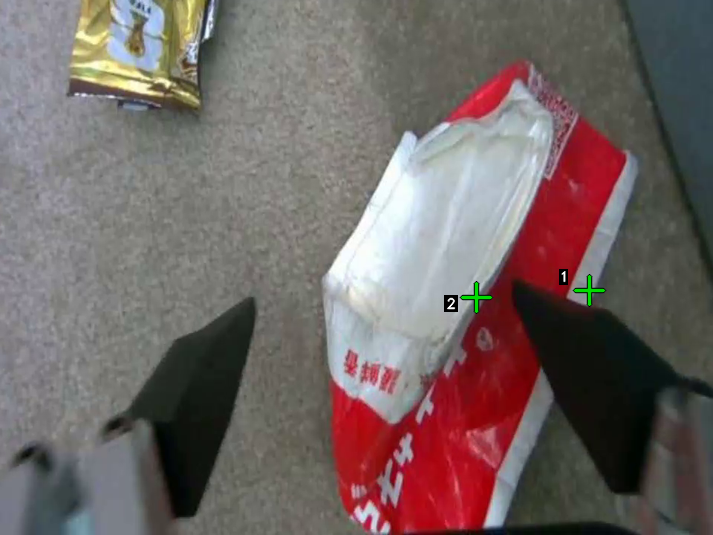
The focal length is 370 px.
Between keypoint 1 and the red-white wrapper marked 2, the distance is 6 centimeters.
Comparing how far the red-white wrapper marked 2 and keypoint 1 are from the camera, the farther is keypoint 1.
